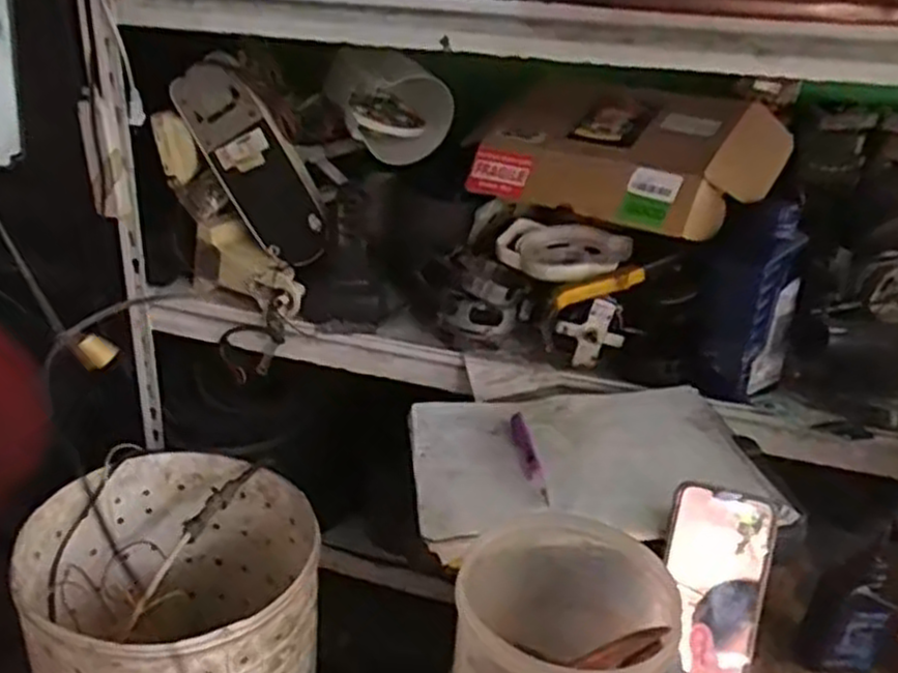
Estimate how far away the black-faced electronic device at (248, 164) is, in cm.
98.5
